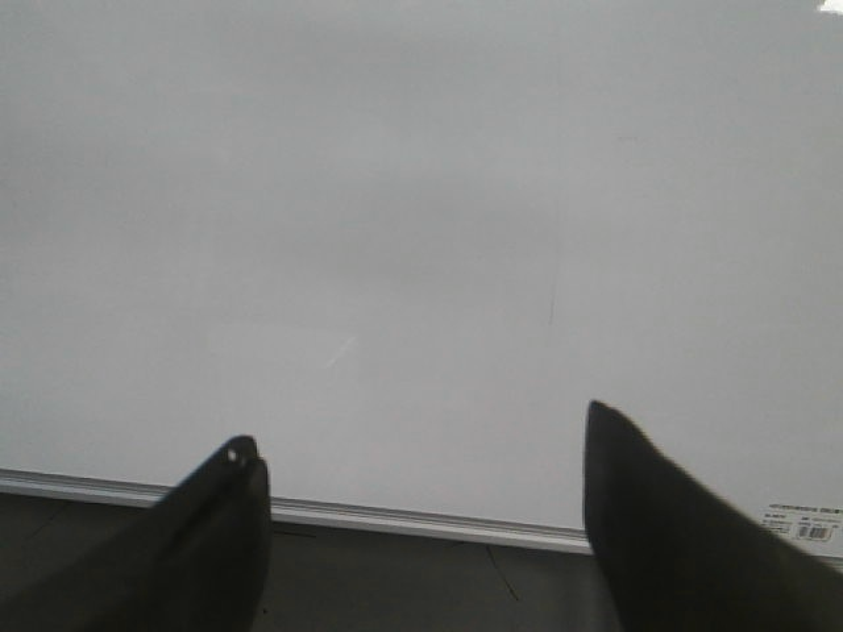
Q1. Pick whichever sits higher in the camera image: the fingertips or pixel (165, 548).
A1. The fingertips

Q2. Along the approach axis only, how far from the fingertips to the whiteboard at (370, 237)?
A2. Roughly 0.232 meters

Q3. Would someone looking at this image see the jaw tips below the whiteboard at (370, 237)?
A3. Yes

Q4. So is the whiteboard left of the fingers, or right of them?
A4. Left

